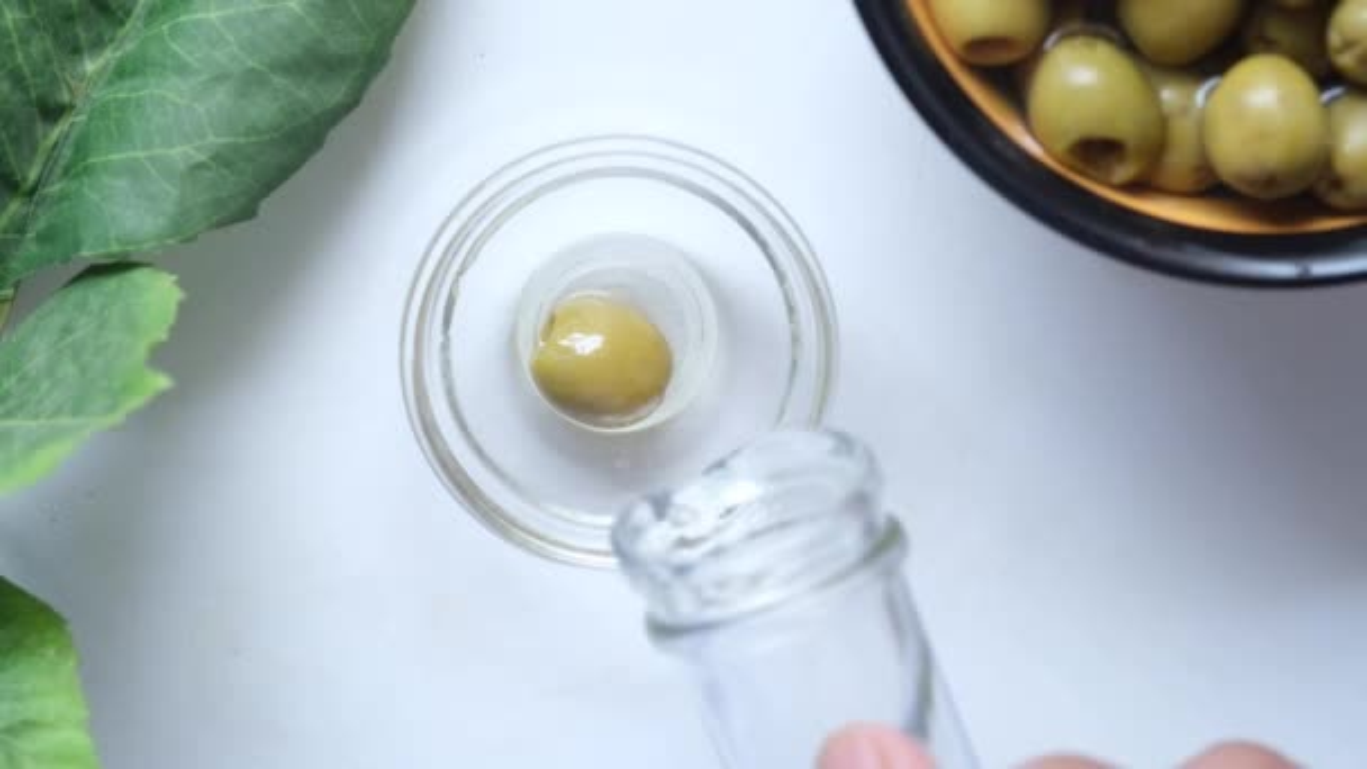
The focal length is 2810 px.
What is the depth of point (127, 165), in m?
0.402
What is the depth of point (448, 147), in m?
0.421
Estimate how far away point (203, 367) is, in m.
0.425
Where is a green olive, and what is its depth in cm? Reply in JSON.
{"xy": [1096, 111], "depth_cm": 37.7}
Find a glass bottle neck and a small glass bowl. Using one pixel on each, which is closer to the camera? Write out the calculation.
Glass bottle neck: at (758, 531), depth ≈ 36.5 cm
Small glass bowl: at (671, 277), depth ≈ 42.7 cm
Depths: 36.5 < 42.7
Closer to the camera: glass bottle neck
